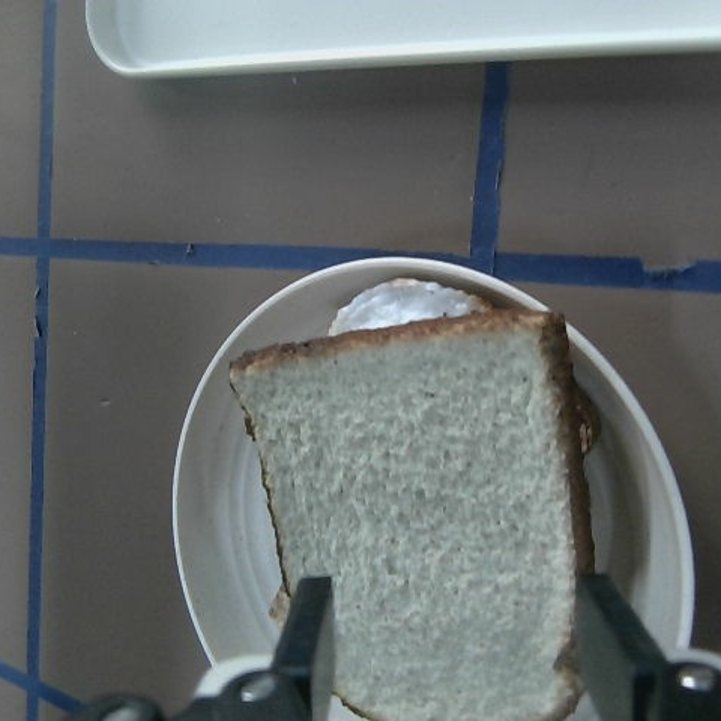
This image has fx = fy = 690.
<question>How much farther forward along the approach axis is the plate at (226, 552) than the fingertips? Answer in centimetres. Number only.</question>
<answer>12.7</answer>
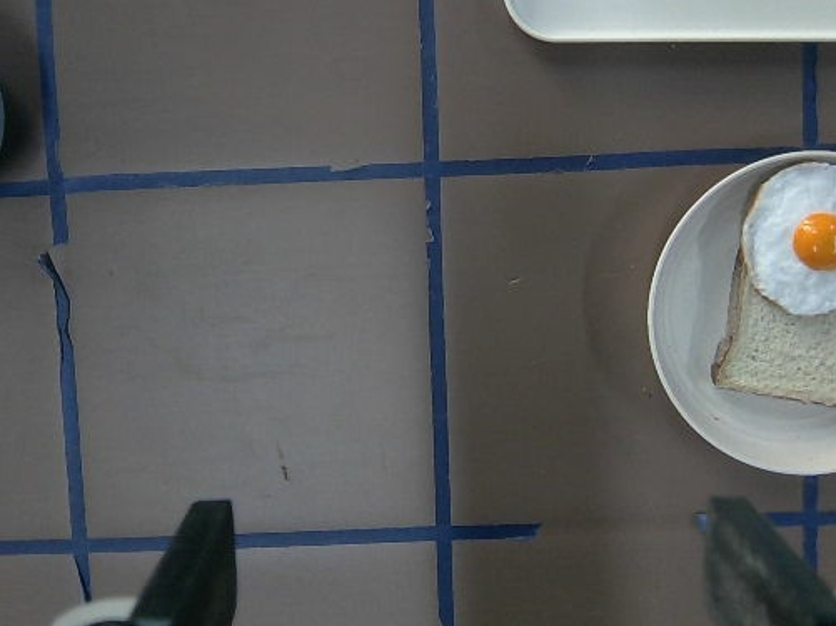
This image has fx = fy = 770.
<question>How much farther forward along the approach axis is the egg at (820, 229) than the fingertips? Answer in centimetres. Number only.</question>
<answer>30.2</answer>
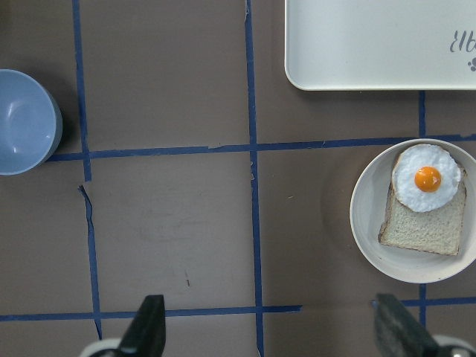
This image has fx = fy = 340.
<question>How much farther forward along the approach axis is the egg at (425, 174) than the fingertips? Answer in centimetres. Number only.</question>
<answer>30.2</answer>
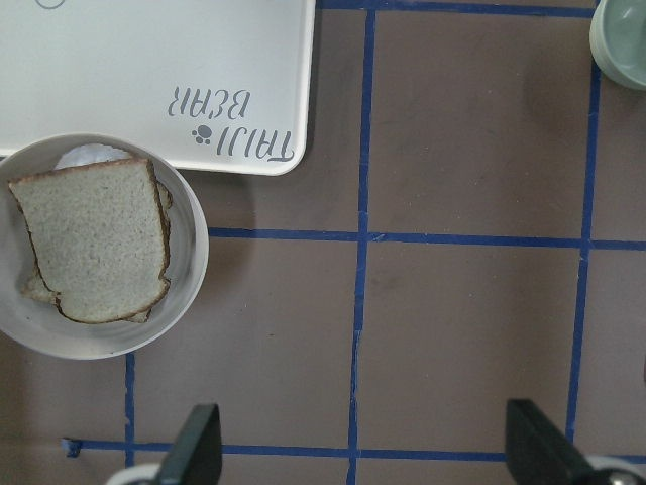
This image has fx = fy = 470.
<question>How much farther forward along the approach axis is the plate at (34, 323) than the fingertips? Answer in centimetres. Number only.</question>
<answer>25.9</answer>
